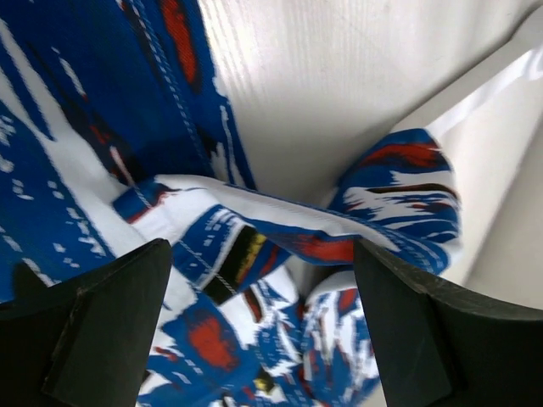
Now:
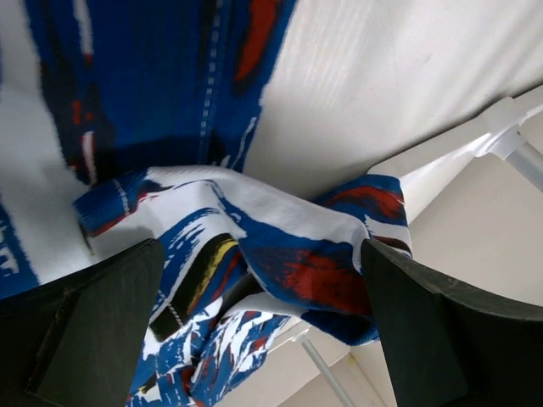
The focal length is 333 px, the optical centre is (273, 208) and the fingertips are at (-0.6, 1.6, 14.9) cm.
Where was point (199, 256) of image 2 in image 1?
[240, 236]
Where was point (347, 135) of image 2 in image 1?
[341, 101]
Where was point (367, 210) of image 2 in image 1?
[394, 167]
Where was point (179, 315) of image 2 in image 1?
[229, 283]
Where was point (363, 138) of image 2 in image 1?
[365, 101]
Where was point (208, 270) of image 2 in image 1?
[251, 247]
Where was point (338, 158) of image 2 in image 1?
[346, 125]
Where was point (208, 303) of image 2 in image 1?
[259, 275]
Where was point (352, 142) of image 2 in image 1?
[354, 107]
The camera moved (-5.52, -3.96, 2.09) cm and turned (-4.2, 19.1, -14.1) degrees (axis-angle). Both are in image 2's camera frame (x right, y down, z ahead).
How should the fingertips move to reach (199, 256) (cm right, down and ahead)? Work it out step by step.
Match in image 1: (240, 236)
Lens distortion: small
With the camera's turn undone = (240, 236) rotated by (4.2, -19.1, 14.1) degrees = (117, 189)
Disparity in x = 117 - 199 = -82 px
Pixels from centre = 117 - 273 = -156 px
Depth = (focal length · move right - pixels from centre · move ahead) / disparity = (333 · (-5.52) - (-156) · 2.09) / (-82) = (-1838.16 - (-326.04)) / (-82) = -1512.12 / (-82) = 18.4 cm
Right of the camera = (x - centre x) · depth / focal length = (199 - 273) · 18.4 / 333 = -4.1 cm
Down from the camera = (y - centre y) · depth / focal length = (256 - 208) · 18.4 / 333 = 2.7 cm
From the fingertips = (right, down, depth) - fingertips = (-4.1, 2.7, 18.4) - (-0.6, 1.6, 14.9) = (-3.5, 1.1, 3.5) cm
If I closed now, would that point be between the fingertips? no
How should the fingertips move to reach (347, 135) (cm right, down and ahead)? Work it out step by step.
Match in image 1: (341, 101)
Lens distortion: small
With the camera's turn undone = (341, 101) rotated by (4.2, -19.1, 14.1) degrees = (257, 83)
Disparity in x = 257 - 347 = -90 px
Pixels from centre = 257 - 273 = -16 px
Depth = (focal length · move right - pixels from centre · move ahead) / disparity = (333 · (-5.52) - (-16) · 2.09) / (-90) = (-1838.16 - (-33.44)) / (-90) = -1804.72 / (-90) = 20.1 cm
Right of the camera = (x - centre x) · depth / focal length = (347 - 273) · 20.1 / 333 = 4.5 cm
Down from the camera = (y - centre y) · depth / focal length = (135 - 208) · 20.1 / 333 = -4.4 cm
From the fingertips = (right, down, depth) - fingertips = (4.5, -4.4, 20.1) - (-0.6, 1.6, 14.9) = (5.1, -6.0, 5.2) cm
If I closed now, would that point be between the fingertips? no
